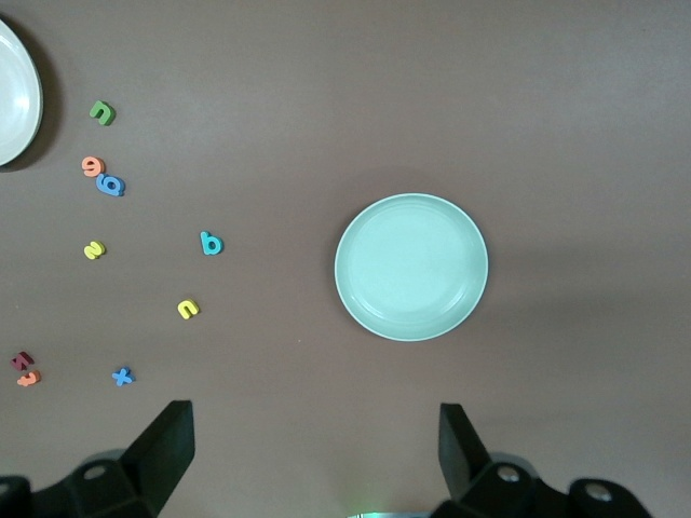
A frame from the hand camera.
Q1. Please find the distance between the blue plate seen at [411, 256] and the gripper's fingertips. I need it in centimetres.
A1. roughly 41.2 cm

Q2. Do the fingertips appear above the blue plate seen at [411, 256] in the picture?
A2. no

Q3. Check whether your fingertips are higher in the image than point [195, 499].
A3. yes

